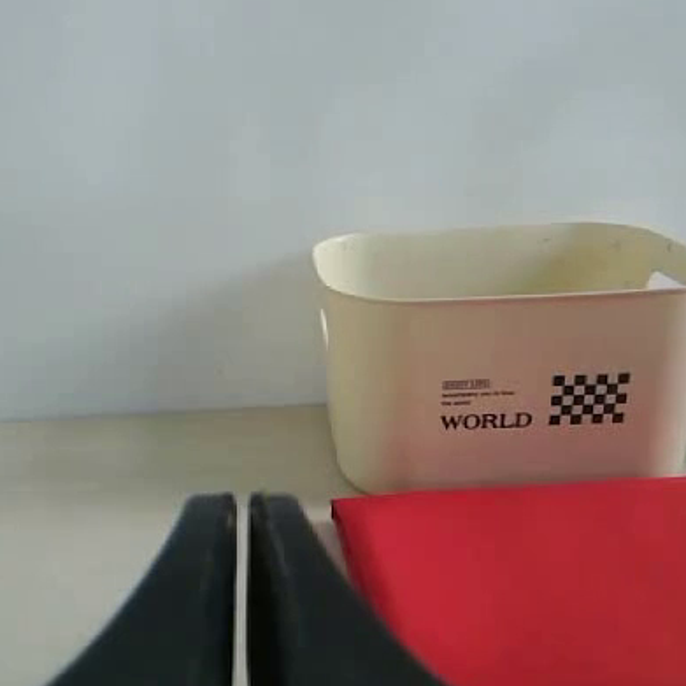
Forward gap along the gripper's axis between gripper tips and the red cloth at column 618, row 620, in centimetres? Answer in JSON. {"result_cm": 24.9}
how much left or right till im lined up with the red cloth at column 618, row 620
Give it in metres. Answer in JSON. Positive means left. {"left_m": -0.184}
